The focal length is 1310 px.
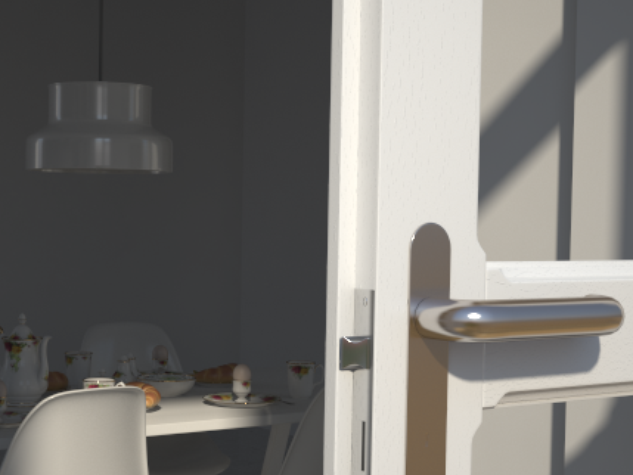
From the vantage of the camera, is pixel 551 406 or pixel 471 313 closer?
pixel 471 313

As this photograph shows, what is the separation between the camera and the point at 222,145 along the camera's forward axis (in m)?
7.11

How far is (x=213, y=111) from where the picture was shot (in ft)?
23.2

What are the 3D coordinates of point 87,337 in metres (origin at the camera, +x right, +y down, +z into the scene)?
(-0.71, 0.31, 4.02)

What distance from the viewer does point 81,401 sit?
2.51 meters

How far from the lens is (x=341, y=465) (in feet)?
3.19

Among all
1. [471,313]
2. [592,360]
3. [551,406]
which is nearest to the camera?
[471,313]

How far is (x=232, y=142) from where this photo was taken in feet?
23.5

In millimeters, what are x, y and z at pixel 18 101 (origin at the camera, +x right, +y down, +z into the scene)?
(-1466, -672, 6354)

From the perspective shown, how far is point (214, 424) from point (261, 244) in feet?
13.2

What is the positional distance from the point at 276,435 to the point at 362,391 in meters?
2.95

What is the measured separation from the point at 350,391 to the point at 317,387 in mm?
2731

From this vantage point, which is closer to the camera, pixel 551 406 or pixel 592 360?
pixel 592 360

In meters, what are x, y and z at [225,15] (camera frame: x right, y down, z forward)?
(-0.50, -1.20, 7.10)

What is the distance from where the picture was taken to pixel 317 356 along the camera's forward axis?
21.9 ft

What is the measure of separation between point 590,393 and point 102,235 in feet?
18.7

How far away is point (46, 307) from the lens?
6.47 m

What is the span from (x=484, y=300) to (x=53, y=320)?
5.73 m

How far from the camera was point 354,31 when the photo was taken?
0.97 m

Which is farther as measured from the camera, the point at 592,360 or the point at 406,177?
the point at 592,360

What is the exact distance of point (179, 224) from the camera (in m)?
6.95

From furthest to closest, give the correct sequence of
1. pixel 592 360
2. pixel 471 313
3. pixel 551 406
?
pixel 551 406 > pixel 592 360 > pixel 471 313
